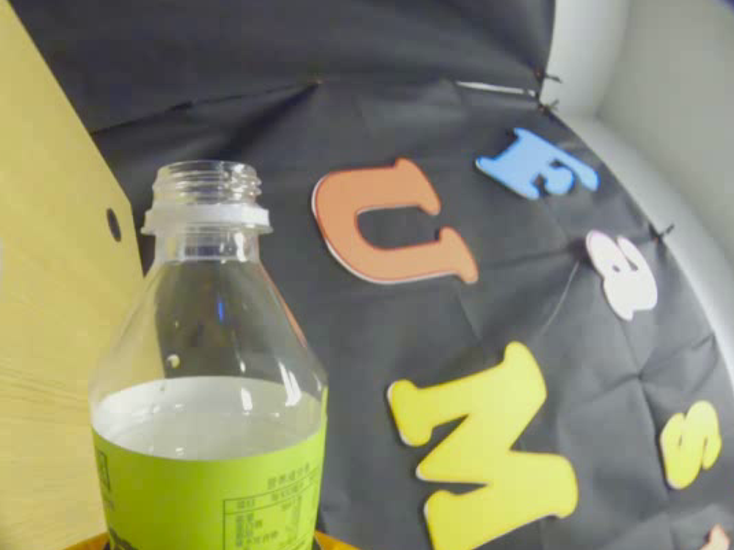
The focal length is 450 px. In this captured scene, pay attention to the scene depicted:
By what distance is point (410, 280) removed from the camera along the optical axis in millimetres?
798

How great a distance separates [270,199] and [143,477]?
0.798 metres

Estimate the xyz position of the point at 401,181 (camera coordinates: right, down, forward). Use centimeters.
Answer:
(8.5, -23.3, 95.7)

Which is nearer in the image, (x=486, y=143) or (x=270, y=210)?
(x=270, y=210)

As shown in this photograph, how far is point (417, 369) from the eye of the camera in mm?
696

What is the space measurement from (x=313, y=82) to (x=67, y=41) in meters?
0.603

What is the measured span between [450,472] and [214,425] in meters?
0.632

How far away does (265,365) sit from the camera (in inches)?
3.51

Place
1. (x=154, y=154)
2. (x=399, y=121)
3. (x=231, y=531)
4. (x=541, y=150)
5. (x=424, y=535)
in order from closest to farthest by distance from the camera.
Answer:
(x=231, y=531) < (x=424, y=535) < (x=154, y=154) < (x=399, y=121) < (x=541, y=150)

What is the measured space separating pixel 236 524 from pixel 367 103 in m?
1.145

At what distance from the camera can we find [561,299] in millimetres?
886

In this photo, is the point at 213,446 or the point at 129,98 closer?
the point at 213,446

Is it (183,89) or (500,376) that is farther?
(183,89)

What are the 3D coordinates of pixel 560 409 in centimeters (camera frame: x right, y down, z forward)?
(37.8, 25.1, 72.8)

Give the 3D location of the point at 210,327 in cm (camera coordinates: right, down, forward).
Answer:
(-3.3, 1.2, 8.7)

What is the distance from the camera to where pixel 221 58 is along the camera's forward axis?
0.847 meters

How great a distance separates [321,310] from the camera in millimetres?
711

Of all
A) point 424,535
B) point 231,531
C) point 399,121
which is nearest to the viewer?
point 231,531

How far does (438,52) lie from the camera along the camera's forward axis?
3.760 ft

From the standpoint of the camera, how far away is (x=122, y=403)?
2.99 inches

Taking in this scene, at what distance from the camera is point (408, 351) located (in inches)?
27.99

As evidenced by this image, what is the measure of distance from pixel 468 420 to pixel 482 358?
5.05 inches

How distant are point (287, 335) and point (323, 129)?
3.190 ft
